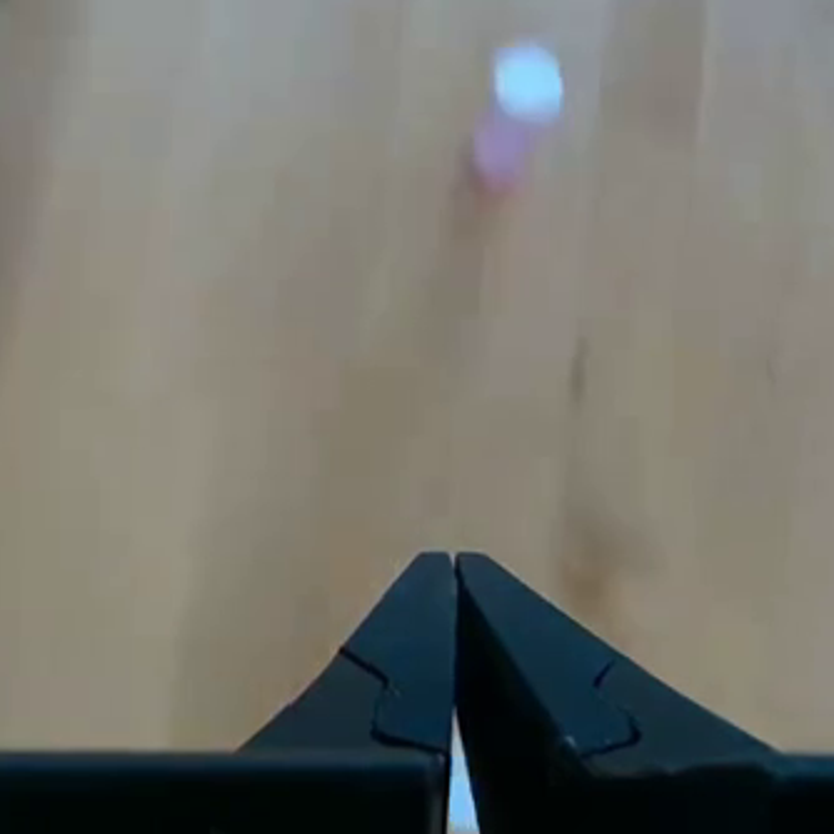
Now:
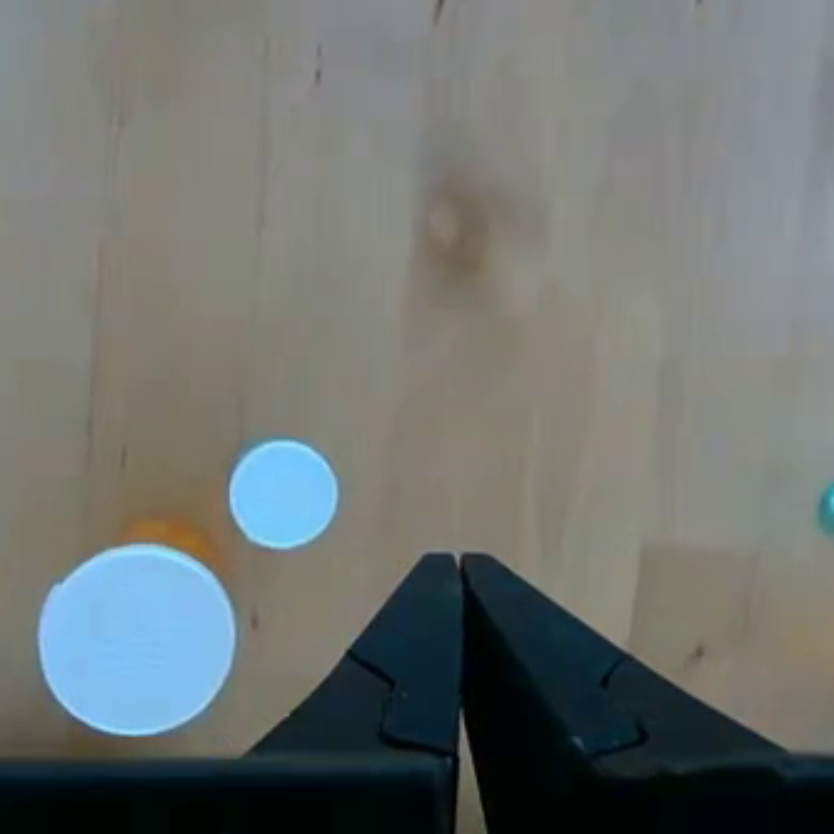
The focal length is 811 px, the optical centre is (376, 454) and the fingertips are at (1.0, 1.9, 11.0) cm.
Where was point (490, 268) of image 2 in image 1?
[611, 593]
